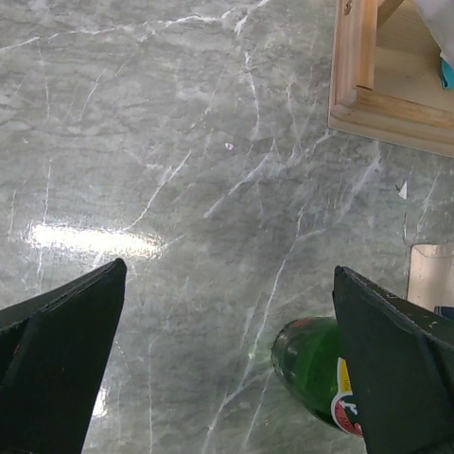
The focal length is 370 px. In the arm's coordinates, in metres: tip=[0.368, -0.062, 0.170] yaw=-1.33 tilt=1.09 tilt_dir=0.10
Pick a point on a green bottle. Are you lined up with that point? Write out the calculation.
Green bottle: at (310, 366)
Where the gripper would land if lowered straight down: (184, 286)
Offset right in the image ≈ 0.072 m
Offset up in the image ≈ -0.051 m
Image right, in the arm's axes = (cos(yaw), sin(yaw)) = (cos(-1.33), sin(-1.33)) = (0.238, -0.971)
Image up, in the arm's axes = (-sin(yaw), cos(yaw)) = (0.971, 0.238)
Move = offset right · image right + offset up · image up = 0.072 · (0.238, -0.971) + (-0.051) · (0.971, 0.238) = (-0.032, -0.082) m
Goal = tip + move = (0.368, -0.062) + (-0.032, -0.082) = (0.336, -0.144) m
Length of the move = √((-0.032)² + (-0.082)²) = 0.088 m
Lined up (within 0.02 m)? 0.088 ≥ 0.02, so no
